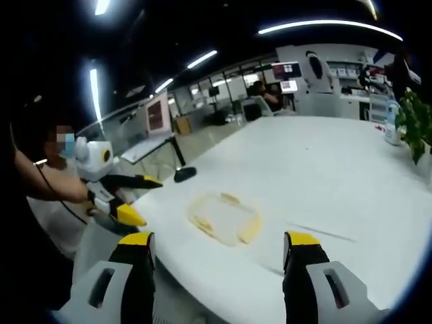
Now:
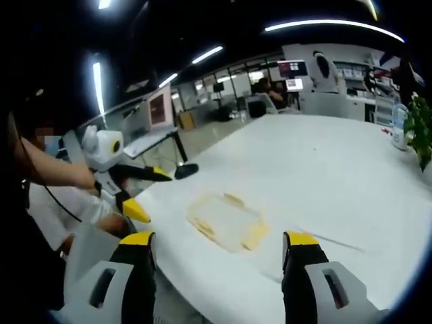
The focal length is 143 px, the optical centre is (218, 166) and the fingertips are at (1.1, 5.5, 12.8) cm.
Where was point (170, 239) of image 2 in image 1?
[170, 237]
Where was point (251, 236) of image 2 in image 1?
[248, 231]
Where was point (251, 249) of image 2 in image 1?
[248, 242]
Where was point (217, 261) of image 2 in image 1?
[216, 255]
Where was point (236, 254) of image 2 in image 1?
[234, 248]
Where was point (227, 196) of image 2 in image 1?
[223, 196]
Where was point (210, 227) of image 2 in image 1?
[209, 224]
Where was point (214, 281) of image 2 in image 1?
[214, 274]
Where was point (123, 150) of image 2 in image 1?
[116, 158]
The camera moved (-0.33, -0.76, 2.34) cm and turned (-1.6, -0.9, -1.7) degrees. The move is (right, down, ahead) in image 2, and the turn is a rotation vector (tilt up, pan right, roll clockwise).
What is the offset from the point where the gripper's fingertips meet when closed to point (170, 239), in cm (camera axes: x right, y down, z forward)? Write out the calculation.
Same point in image 1: (170, 237)
Lens distortion: too large to triangulate
Depth ~ 28.8 cm
Right of the camera ~ -11.1 cm
Down from the camera ~ 16.9 cm
Offset = (right, down, depth) - fingertips = (-11.1, 16.9, 28.8) - (1.1, 5.5, 12.8) = (-12.2, 11.4, 16.0) cm
Would closing now pinch that exact spot? no
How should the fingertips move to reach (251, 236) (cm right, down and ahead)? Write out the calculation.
Same point in image 1: (248, 231)
Lens distortion: small
Without the rotation = (248, 231) rotated by (1.6, 0.9, 1.7) degrees = (248, 227)
Shift in y = 227 - 236 = -9 px, too small to triangulate
Depth ~ 25.1 cm
Right of the camera ~ 6.5 cm
Down from the camera ~ 13.7 cm
Offset = (right, down, depth) - fingertips = (6.5, 13.7, 25.1) - (1.1, 5.5, 12.8) = (5.4, 8.2, 12.3) cm
Would closing now pinch that exact spot? no
